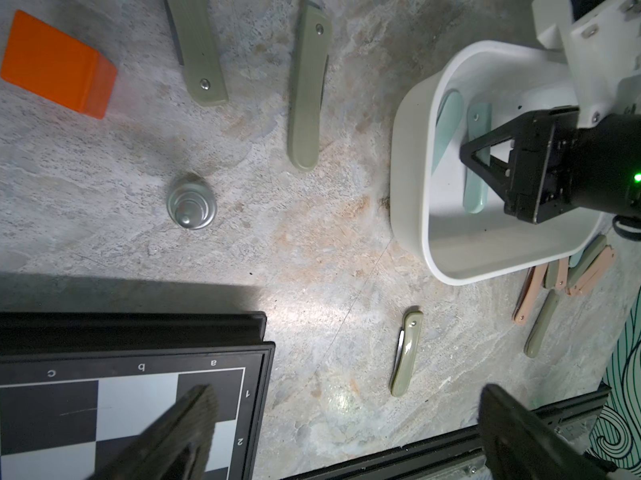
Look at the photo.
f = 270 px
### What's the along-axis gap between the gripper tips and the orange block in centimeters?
That'd be 8.2 centimeters.

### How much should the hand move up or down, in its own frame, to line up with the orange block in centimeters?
Nudge it 10.1 centimeters up.

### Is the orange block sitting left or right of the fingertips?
left

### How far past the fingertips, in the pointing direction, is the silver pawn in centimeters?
The silver pawn is 9.6 centimeters ahead.

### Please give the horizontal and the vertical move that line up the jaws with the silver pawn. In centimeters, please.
Needs 9.3 centimeters to the left and 3.6 centimeters up to point at the silver pawn.

